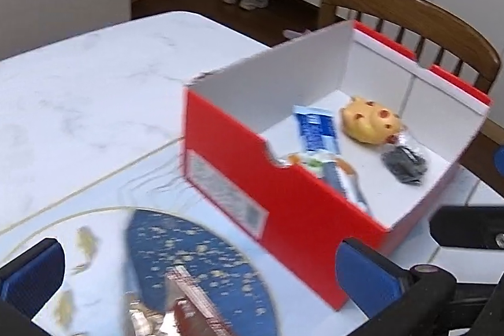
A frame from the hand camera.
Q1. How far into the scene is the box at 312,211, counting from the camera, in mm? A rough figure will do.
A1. 310 millimeters

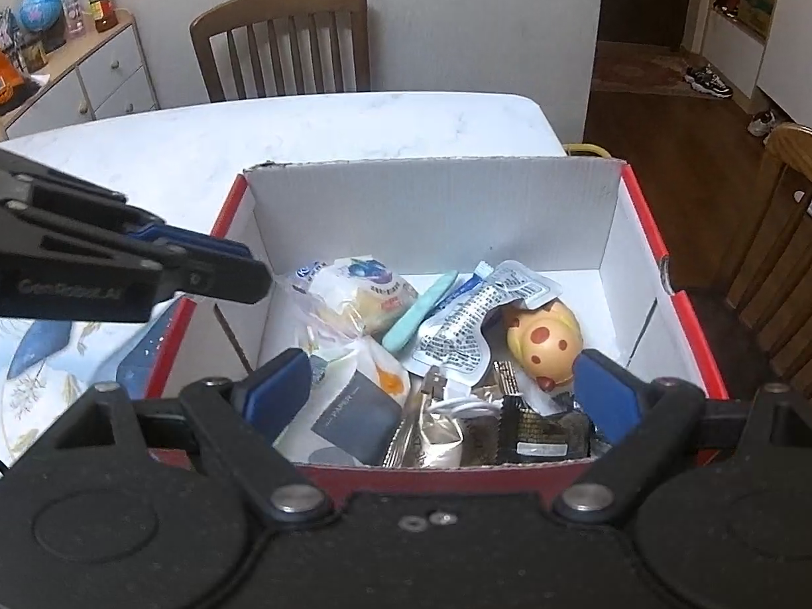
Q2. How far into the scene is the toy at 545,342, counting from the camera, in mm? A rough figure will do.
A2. 287 millimeters

